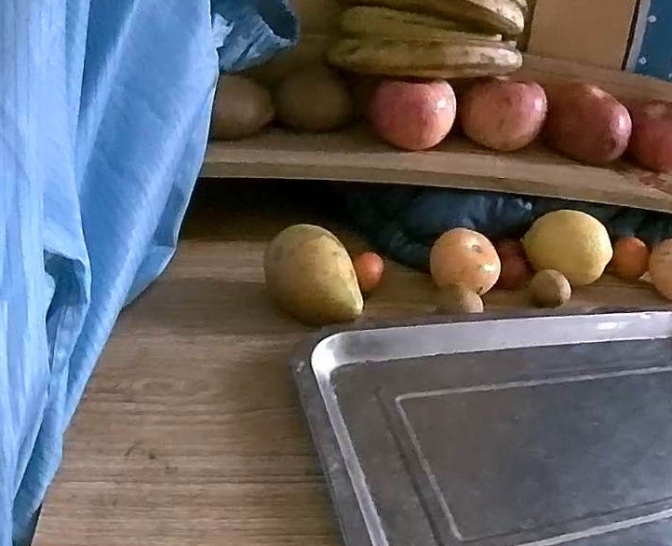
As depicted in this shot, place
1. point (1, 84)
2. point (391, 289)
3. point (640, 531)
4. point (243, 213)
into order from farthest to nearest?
point (243, 213), point (391, 289), point (640, 531), point (1, 84)

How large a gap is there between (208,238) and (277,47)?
0.503 feet

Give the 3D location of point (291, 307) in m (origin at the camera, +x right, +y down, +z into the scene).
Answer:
(-0.027, 0.020, 0.413)

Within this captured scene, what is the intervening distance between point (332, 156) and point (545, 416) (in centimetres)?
24.1

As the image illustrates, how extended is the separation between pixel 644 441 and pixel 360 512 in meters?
0.176

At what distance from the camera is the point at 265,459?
32.0 cm

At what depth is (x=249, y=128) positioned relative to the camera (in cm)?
50.0

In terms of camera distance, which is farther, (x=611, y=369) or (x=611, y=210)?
(x=611, y=210)

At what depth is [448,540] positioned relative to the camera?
28.2 centimetres

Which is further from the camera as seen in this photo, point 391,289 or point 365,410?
point 391,289

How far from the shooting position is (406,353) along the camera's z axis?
397 millimetres

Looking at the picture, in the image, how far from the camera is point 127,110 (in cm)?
39.8

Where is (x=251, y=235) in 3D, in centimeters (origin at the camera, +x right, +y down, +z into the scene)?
(-6.4, -3.0, 52.0)

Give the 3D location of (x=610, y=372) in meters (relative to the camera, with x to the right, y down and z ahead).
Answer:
(0.171, 0.058, 0.396)

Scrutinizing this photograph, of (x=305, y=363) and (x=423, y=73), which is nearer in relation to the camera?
(x=305, y=363)

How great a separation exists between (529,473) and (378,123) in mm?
278

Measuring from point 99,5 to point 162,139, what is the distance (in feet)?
0.320

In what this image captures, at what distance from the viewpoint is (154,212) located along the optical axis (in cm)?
39.3

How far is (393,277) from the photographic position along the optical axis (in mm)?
479

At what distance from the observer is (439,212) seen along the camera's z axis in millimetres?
490

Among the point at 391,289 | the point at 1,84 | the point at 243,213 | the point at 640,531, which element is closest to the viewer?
the point at 1,84

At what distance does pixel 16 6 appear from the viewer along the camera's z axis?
0.795 ft

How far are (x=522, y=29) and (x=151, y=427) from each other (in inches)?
15.37
